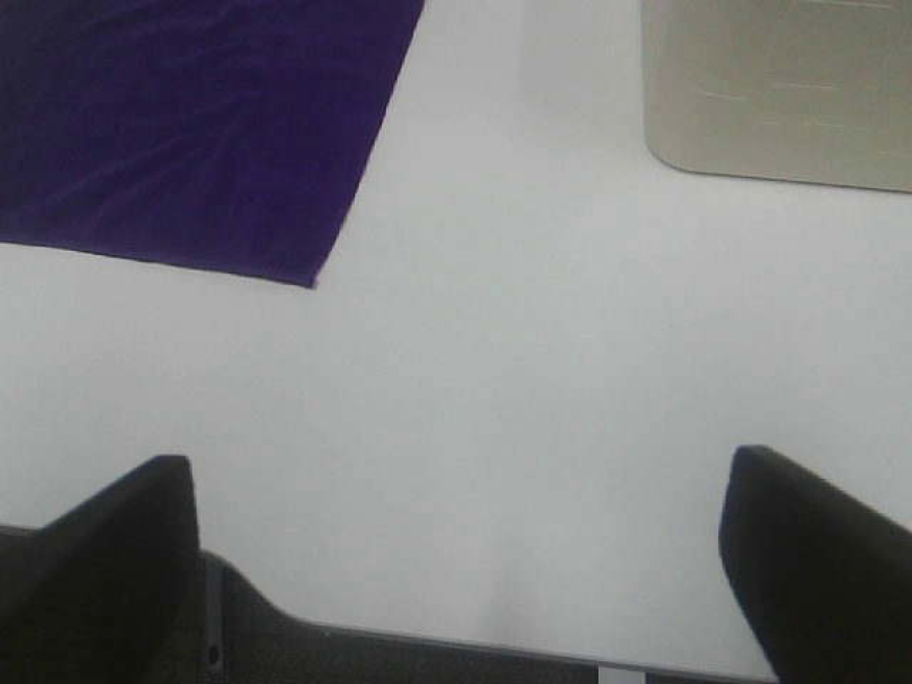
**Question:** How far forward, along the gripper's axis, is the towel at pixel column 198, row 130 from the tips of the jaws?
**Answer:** Something like 395 mm.

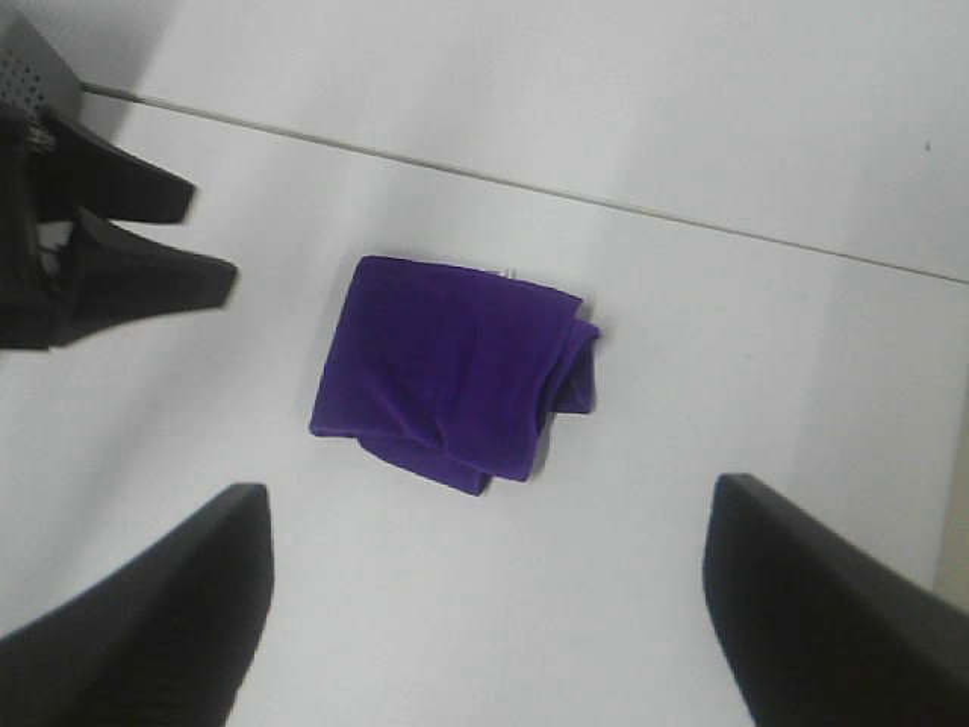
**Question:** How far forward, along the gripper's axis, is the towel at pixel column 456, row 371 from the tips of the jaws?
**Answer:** Something like 354 mm.

